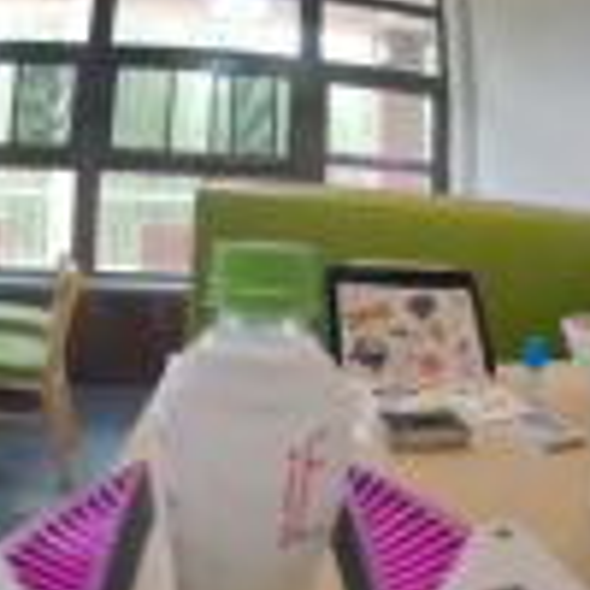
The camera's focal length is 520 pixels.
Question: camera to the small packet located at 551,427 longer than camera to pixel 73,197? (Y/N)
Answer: N

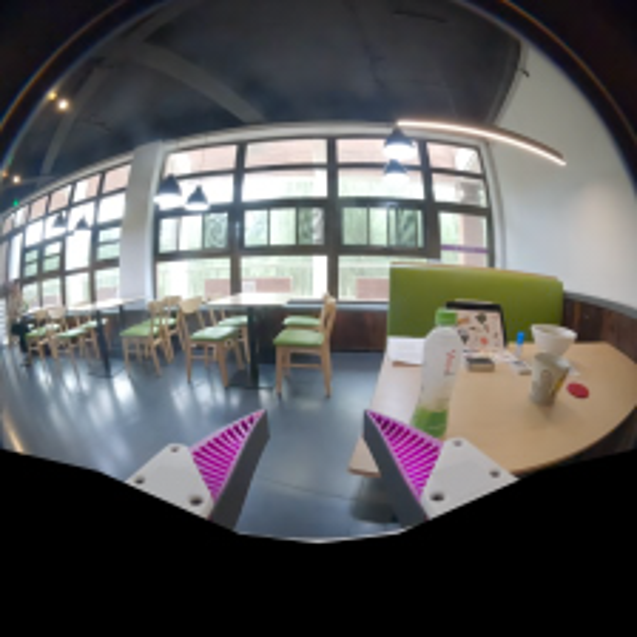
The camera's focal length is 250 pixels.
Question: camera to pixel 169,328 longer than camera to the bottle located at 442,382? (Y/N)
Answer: Y

